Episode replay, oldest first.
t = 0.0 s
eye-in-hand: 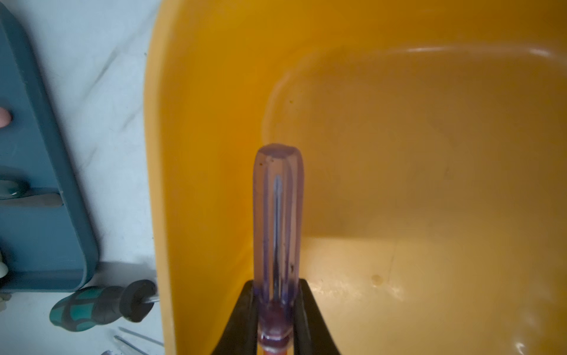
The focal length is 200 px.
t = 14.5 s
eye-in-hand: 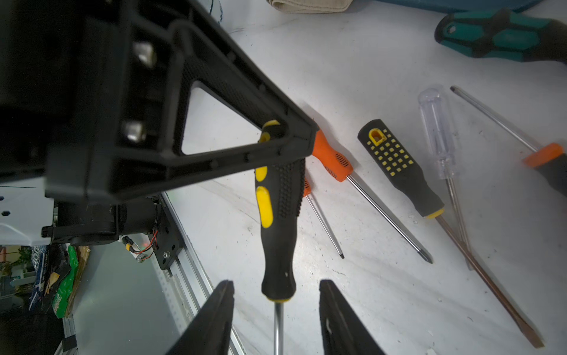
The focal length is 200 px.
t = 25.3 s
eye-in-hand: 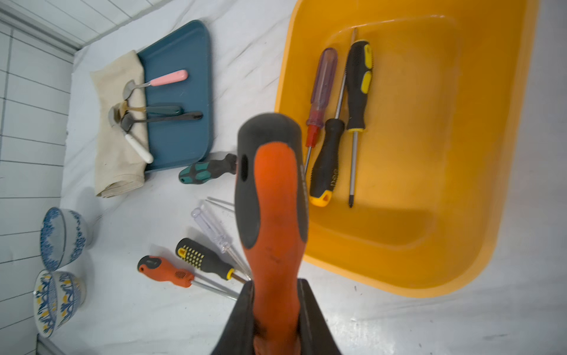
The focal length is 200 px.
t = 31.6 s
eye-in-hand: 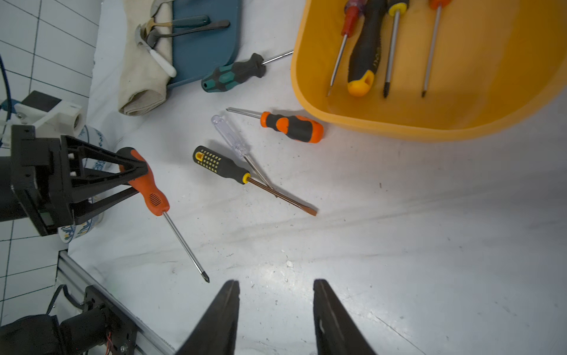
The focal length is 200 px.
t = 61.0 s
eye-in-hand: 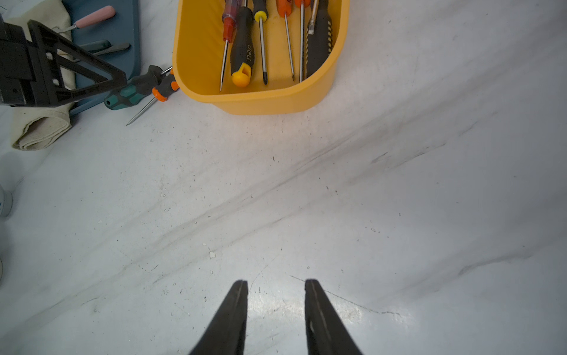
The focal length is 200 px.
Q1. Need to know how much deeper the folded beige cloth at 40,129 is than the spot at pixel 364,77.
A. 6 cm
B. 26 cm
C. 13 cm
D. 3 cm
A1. C

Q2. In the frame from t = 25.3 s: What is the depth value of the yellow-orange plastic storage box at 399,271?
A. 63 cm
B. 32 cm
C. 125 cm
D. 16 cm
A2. D

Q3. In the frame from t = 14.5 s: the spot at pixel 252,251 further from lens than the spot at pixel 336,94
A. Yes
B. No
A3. A

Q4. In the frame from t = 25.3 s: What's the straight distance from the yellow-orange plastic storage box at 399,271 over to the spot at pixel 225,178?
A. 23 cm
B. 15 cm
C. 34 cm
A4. A

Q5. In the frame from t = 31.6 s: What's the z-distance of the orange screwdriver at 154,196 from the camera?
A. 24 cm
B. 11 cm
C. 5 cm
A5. A

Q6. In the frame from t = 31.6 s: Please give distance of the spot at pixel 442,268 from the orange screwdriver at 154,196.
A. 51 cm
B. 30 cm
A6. B

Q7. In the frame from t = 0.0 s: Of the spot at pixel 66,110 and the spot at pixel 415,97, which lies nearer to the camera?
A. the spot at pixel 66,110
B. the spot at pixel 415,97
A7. B

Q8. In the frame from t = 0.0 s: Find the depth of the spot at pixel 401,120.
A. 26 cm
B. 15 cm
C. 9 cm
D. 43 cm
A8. C

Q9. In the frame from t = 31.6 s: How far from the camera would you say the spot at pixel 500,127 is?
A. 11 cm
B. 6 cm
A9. A

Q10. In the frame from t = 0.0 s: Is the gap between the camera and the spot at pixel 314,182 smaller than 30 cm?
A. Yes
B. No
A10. A

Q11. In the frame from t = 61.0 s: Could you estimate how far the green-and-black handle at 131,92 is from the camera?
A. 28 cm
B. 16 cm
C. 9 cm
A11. A

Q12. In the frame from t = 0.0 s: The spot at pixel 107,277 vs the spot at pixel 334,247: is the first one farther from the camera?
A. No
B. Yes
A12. B

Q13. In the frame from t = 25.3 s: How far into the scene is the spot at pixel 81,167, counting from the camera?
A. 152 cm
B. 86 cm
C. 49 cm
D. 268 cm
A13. C

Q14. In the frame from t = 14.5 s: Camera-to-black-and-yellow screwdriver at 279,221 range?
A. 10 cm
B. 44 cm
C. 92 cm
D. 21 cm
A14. A

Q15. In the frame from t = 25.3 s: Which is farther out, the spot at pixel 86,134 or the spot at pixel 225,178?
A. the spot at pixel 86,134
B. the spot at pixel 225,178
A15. A

